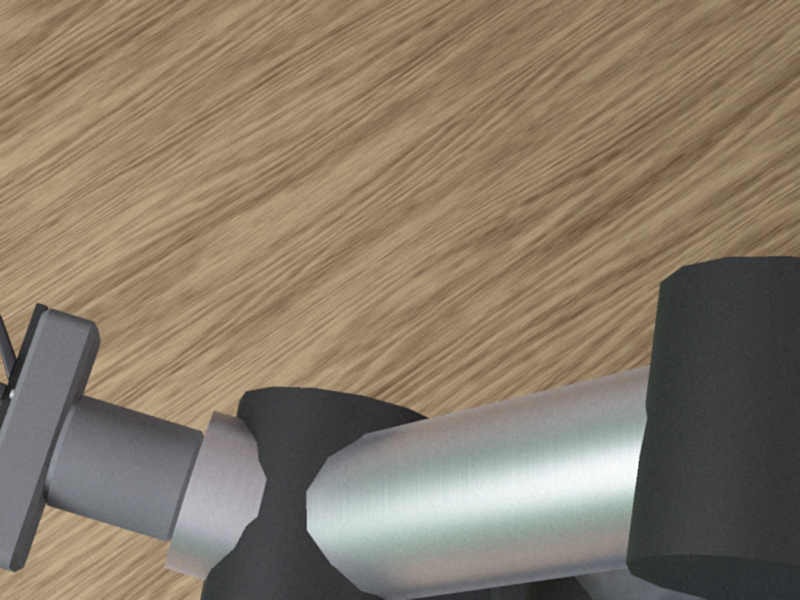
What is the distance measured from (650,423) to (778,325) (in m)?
0.067

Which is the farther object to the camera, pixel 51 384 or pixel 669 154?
pixel 669 154

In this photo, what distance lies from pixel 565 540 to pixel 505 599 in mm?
370

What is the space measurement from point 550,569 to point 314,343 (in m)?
1.330

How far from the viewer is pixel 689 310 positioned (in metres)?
0.675

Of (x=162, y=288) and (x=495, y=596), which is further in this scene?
(x=162, y=288)

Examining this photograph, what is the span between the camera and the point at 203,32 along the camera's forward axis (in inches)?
86.32

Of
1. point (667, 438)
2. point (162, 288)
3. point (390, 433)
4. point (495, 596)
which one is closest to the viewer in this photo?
point (667, 438)

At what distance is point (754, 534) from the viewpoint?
62.6cm

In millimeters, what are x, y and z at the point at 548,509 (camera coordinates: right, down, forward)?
(62, 87, 722)

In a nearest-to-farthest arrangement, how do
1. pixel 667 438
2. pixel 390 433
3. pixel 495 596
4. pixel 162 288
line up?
pixel 667 438, pixel 390 433, pixel 495 596, pixel 162 288

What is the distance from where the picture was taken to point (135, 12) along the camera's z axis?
7.223 ft

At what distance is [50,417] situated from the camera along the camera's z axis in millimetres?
849

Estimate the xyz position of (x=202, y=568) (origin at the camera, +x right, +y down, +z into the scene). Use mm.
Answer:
(-97, 132, 847)

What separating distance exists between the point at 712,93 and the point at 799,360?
1565 millimetres

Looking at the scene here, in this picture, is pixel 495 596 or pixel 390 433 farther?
pixel 495 596

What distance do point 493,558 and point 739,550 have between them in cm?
15.5

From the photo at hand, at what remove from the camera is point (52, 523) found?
2002 mm

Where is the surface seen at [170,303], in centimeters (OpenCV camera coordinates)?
(-27.6, 0.4, 208.3)

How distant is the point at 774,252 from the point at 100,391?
828 millimetres

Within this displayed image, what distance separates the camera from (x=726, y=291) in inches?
26.11

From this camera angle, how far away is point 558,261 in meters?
2.097

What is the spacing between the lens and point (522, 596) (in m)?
1.085
